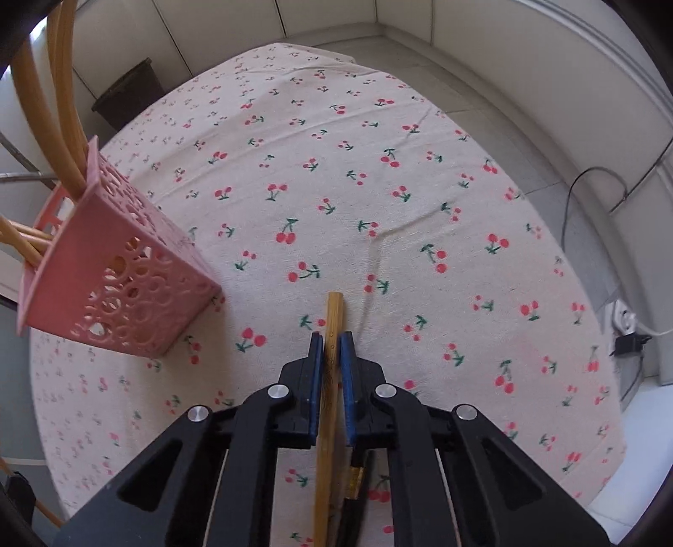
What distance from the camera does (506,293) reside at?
0.121m

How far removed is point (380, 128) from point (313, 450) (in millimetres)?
217

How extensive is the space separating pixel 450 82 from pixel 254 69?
0.683 metres

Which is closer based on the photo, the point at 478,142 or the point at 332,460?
the point at 332,460

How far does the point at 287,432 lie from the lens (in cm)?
6.5

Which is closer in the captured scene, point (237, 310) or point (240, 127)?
point (237, 310)

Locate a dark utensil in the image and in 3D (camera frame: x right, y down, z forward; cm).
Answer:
[355,480], at (1.1, 9.7, 9.7)

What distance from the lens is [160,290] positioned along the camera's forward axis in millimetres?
108

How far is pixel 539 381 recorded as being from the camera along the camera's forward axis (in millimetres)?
101

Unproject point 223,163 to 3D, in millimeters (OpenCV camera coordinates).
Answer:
(-89, -94, 184)

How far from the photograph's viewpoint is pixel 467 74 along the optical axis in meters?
0.528

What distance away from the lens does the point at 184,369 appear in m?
0.133

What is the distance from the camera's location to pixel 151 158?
0.667 ft

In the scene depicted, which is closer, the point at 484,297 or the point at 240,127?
the point at 484,297

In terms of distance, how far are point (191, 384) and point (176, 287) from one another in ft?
0.197

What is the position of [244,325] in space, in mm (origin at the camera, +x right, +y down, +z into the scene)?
(-48, 26, 137)

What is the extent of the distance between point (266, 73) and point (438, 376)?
1.103 feet

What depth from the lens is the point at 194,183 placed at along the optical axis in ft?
0.596
